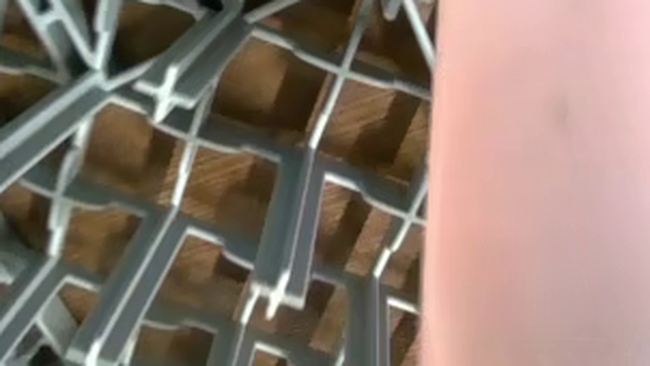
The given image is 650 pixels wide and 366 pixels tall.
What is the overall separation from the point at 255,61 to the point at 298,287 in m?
0.092

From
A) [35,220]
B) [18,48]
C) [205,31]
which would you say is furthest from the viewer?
[35,220]

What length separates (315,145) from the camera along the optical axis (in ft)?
0.760

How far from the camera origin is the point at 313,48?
0.714 ft

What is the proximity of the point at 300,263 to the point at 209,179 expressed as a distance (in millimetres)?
79

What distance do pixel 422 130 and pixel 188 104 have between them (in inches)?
4.44

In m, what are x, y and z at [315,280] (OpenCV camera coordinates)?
(-0.004, 0.036, 0.264)

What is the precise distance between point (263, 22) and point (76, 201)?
0.089 meters

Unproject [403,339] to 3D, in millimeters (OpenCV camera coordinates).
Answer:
(30, 60, 274)

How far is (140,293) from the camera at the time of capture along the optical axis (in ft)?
0.673

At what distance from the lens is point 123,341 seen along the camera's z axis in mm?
186

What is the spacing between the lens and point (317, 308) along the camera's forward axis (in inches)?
10.61

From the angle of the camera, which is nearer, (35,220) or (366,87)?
(366,87)

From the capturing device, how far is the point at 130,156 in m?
0.247

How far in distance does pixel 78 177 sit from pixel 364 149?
10.2 cm

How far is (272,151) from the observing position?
23.3 centimetres

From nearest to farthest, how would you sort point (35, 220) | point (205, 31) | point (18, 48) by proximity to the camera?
point (205, 31) → point (18, 48) → point (35, 220)

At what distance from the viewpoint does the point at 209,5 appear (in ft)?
0.703

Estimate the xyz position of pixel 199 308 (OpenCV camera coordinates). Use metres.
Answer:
(-0.049, 0.049, 0.270)

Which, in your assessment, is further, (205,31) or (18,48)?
(18,48)

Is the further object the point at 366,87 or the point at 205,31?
the point at 366,87

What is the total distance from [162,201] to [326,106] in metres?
0.073

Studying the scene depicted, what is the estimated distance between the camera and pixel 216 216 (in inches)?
9.95
